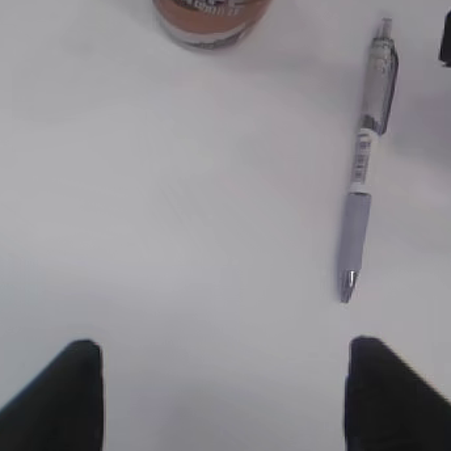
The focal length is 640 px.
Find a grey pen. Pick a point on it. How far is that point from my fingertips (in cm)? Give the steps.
Where the fingertips would meet: at (225, 385), depth ≈ 12.0 cm
Grey pen: at (380, 74), depth ≈ 32.0 cm
Ahead = object depth - fingertip depth = 32.0 - 12.0 = 20.0 cm
Right of the fingertips ≈ 8.0 cm
Down from the fingertips ≈ -10.2 cm
Distance = √(ahead² + right² + down²) = √(20.0² + 8.0² + (-10.2)²) = 23.8 cm
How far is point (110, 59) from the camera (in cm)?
29.9
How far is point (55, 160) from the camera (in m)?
0.290
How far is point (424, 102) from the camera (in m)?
0.327
